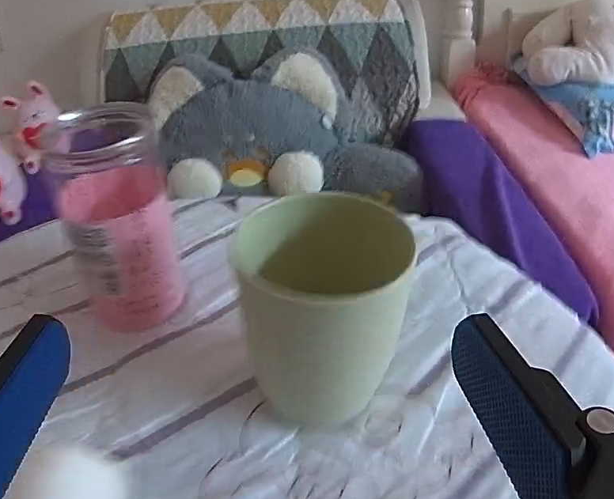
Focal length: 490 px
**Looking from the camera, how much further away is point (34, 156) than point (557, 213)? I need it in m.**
0.111m

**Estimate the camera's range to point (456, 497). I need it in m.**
0.206m

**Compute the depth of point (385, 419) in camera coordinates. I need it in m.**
0.248m

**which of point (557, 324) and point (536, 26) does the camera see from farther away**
Point (536, 26)

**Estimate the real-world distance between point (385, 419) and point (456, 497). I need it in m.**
0.060m

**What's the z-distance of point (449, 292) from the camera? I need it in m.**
0.324m

